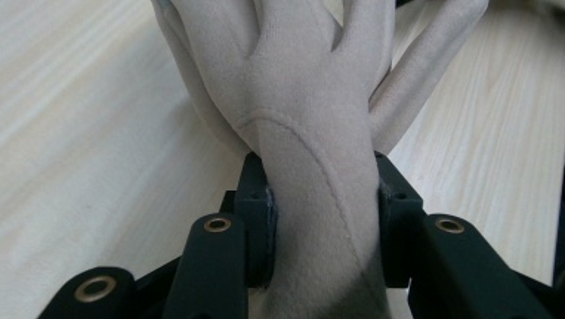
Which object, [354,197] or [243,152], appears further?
[243,152]

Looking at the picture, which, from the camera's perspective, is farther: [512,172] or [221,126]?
[512,172]

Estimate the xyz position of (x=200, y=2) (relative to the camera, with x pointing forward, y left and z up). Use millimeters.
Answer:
(96, 25, 47)

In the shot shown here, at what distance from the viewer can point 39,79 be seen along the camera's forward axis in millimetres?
167

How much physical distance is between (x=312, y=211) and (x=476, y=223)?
0.16 metres

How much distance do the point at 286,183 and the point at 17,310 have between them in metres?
0.13

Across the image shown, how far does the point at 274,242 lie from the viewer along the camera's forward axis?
82 millimetres

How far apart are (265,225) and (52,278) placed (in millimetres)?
118

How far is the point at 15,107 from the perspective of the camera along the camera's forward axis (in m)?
0.16

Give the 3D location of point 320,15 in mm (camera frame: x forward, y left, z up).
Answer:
(102, -12, 46)

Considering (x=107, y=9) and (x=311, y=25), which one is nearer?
(x=311, y=25)

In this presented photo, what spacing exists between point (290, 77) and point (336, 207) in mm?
39

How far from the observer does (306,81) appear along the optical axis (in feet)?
0.30

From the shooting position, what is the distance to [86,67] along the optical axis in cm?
17.4

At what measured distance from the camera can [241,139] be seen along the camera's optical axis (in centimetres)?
11.1

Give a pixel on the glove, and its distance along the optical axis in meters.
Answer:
(298, 87), 0.091 meters

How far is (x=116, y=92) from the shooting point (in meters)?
0.17

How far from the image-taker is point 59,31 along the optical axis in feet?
0.58
